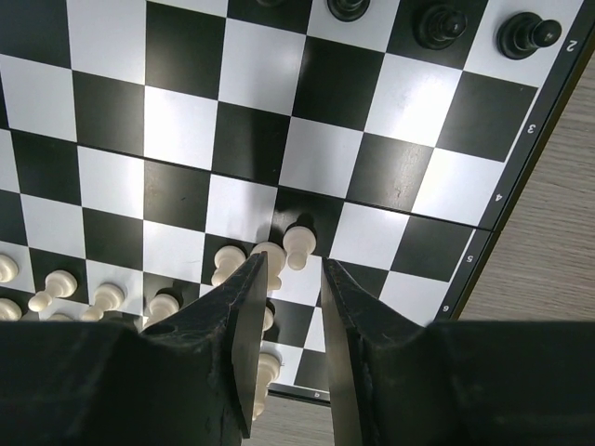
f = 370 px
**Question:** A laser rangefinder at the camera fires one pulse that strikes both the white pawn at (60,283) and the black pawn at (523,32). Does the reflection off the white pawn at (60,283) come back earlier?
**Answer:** no

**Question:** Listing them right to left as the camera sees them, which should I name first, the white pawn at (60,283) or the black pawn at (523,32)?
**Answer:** the black pawn

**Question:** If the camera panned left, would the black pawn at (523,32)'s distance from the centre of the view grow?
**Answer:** yes

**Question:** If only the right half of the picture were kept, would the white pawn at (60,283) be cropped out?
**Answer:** yes

